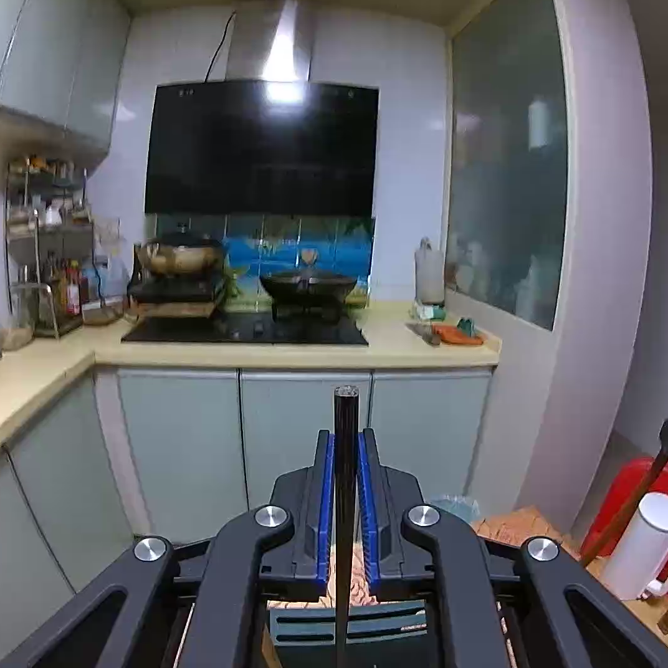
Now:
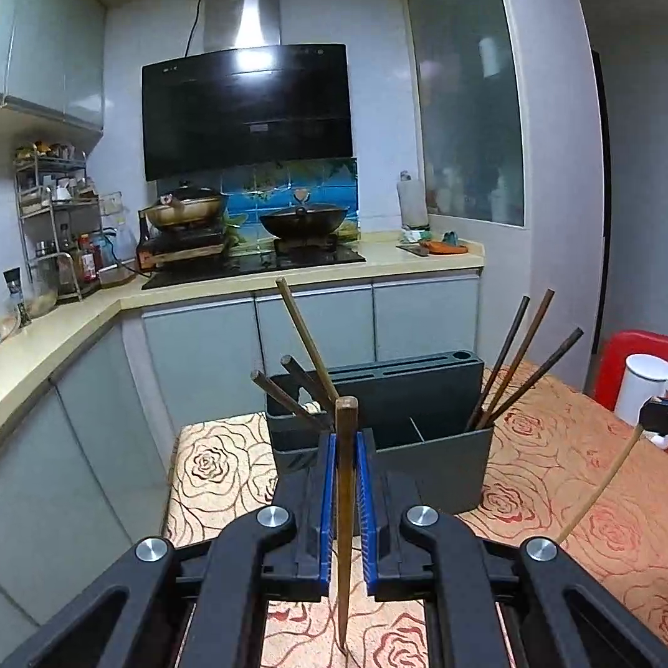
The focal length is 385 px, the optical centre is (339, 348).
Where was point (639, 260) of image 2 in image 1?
[657, 353]
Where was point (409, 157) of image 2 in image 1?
[433, 225]
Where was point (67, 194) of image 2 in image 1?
[58, 218]
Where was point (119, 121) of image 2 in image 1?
[127, 141]
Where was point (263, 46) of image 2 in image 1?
[291, 80]
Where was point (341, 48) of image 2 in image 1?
[374, 93]
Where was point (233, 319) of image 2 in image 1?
[215, 397]
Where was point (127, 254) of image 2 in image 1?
[116, 290]
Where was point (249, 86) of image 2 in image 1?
[269, 124]
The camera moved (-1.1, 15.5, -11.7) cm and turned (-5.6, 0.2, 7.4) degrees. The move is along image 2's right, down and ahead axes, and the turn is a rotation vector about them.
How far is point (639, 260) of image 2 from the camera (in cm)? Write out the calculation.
Match in image 1: (657, 353)
Lens distortion: too large to triangulate
Depth ≈ 170.8 cm
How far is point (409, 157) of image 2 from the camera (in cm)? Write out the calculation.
Match in image 1: (433, 225)
Lens distortion: too large to triangulate
Depth ≈ 157.3 cm
